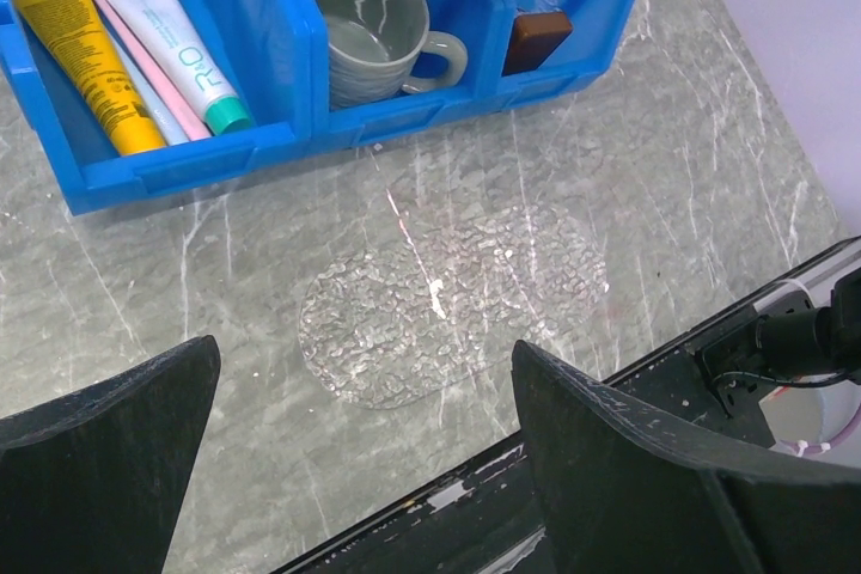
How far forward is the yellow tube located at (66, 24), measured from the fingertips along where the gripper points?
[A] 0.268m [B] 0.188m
A
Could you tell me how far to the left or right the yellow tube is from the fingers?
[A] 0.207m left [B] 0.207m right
A
